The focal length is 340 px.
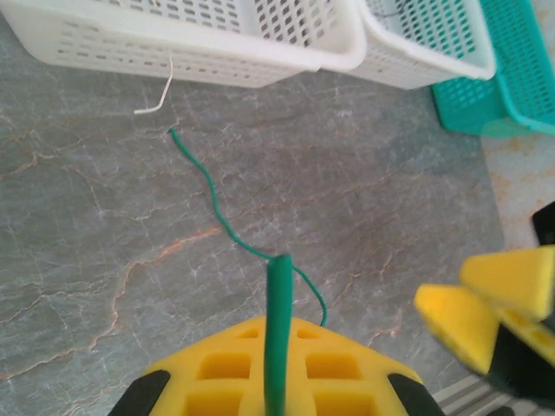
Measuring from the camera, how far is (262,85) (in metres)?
0.324

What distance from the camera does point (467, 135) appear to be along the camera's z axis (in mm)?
584

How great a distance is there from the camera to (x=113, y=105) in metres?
0.255

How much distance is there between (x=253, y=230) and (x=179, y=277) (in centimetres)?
7.7

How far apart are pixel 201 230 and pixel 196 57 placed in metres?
0.127

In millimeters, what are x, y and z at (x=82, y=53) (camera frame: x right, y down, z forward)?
(-121, -99, 214)

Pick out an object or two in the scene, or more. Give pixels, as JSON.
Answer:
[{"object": "green cable", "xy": [215, 204]}]

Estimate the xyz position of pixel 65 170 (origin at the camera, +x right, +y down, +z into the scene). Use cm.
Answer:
(-14.0, -2.6, 22.7)

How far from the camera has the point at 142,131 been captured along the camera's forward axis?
10.37 inches

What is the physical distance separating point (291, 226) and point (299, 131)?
0.104 meters

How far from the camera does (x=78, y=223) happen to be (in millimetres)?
225

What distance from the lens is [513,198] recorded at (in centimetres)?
64.4

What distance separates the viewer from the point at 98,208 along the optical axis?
233 mm

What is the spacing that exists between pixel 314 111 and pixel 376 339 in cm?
25.3

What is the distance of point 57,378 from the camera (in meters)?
0.200

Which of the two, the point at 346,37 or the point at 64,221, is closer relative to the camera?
the point at 64,221

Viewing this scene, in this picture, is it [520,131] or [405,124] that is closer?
[405,124]
